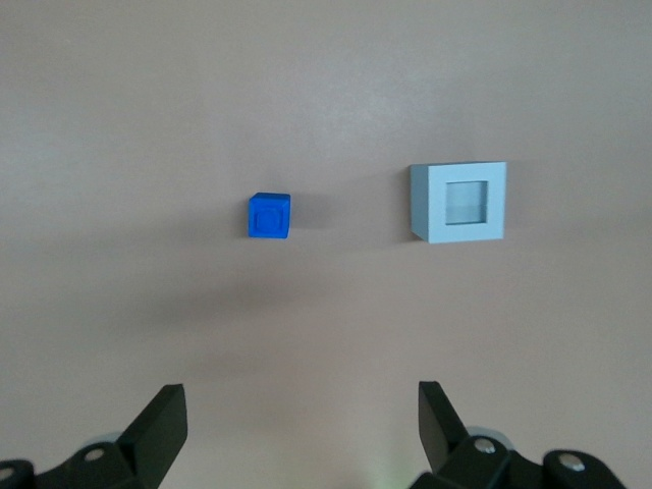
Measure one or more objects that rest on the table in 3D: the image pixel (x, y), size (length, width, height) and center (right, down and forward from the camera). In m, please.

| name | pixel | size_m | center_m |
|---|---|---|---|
| blue cube | [269, 213] | [0.049, 0.045, 0.075] | [-0.067, -0.038, 0.490] |
| light blue square block | [456, 202] | [0.100, 0.091, 0.084] | [0.159, -0.057, 0.493] |

